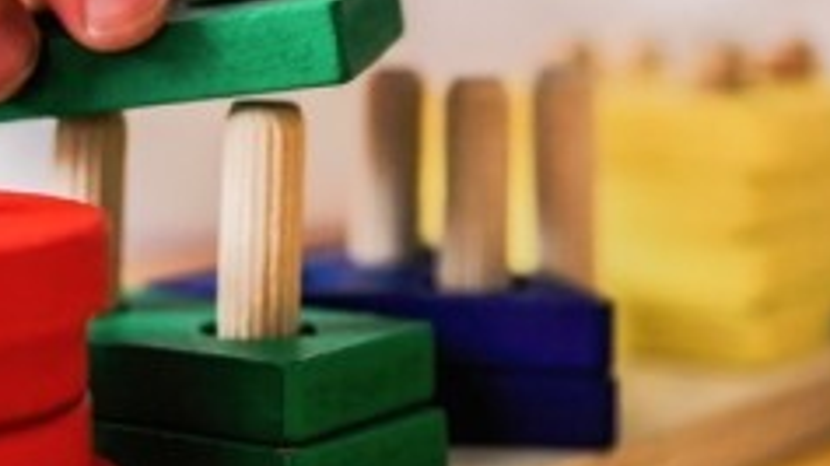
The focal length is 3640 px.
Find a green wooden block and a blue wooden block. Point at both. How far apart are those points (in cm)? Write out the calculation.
Green wooden block: pixel (201, 50), depth ≈ 44.8 cm
Blue wooden block: pixel (460, 317), depth ≈ 49.1 cm
Offset in the image plane ≈ 5.0 cm
Depth offset = 49.1 - 44.8 = 4.3 cm
Total distance = sqrt(offset in the image plane^2 + depth offset^2) = sqrt(5.0^2 + 4.3^2) = 6.6 cm
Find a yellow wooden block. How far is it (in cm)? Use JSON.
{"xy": [758, 215], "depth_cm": 55.0}
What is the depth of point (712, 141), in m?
0.548
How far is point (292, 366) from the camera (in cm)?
43.9
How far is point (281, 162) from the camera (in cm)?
45.2
